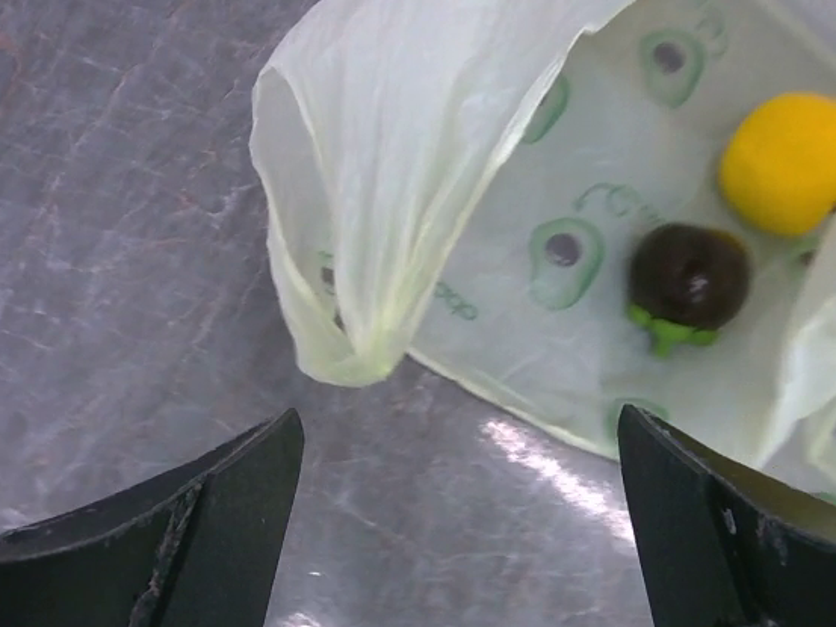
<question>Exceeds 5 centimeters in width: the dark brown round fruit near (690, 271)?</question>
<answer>Yep</answer>
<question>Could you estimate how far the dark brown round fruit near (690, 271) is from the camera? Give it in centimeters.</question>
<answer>Looks like 31.3 centimeters.</answer>
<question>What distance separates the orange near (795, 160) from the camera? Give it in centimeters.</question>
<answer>Depth: 33.2 centimeters.</answer>
